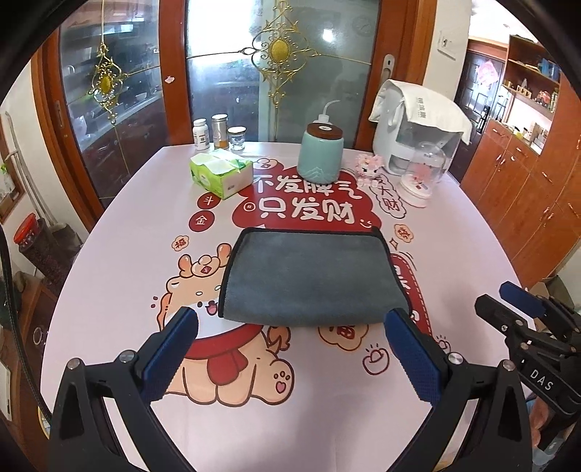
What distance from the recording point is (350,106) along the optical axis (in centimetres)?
65.2

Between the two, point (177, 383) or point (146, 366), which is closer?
point (146, 366)

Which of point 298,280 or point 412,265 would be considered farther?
point 412,265

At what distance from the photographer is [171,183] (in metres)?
0.527

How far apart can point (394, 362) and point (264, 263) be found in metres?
0.264

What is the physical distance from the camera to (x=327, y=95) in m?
0.626

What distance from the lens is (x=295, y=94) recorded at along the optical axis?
0.625 meters

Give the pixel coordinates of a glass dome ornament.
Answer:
(421, 174)

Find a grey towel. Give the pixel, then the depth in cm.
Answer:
[304, 277], 35.7 cm

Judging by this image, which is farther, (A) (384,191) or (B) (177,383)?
(A) (384,191)

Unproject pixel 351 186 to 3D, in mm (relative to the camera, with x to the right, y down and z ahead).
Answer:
(166, -160, 565)

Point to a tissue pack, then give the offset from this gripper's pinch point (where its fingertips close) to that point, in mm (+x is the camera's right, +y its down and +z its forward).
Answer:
(222, 173), offset (-143, -192, 319)

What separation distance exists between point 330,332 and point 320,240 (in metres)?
0.172

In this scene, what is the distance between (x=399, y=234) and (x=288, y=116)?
0.545 m

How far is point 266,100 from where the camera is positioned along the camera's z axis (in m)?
0.635

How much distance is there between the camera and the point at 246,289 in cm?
32.6

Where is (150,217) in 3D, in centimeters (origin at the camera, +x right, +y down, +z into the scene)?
(-31.8, -6.5, 43.9)

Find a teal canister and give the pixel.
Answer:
[321, 154]

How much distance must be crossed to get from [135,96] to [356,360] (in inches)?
88.07

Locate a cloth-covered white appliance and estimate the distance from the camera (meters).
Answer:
(418, 127), 0.504 meters

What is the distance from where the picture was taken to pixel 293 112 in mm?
676

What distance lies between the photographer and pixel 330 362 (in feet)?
0.913
